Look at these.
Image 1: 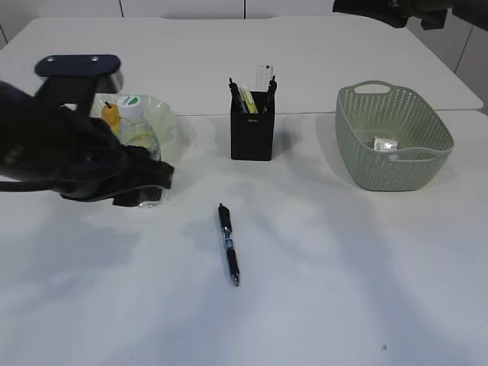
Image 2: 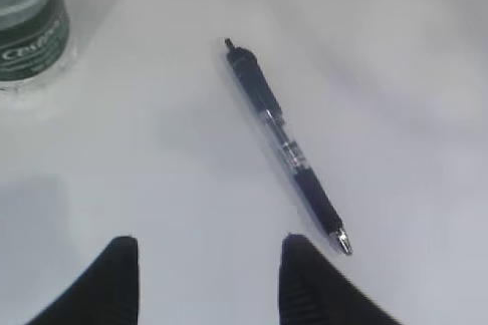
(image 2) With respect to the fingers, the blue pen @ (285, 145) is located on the right.
